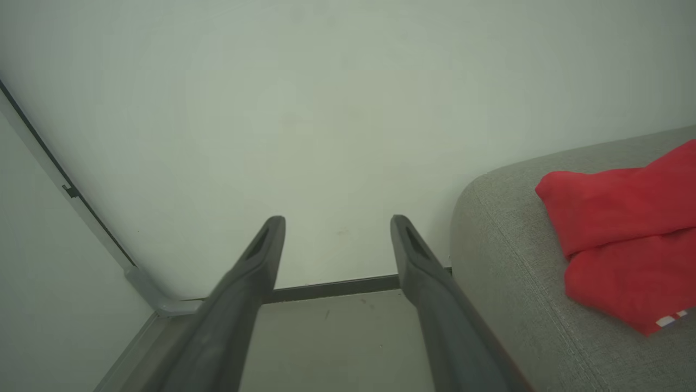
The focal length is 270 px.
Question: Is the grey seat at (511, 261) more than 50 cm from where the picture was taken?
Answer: No.

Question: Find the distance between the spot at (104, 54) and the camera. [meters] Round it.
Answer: About 0.48 m from the camera.

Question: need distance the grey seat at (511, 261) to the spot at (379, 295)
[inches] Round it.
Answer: Estimated: 18 in.

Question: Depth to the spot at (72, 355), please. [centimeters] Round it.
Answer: Maybe 57 cm.

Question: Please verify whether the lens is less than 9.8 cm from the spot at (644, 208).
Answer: No.

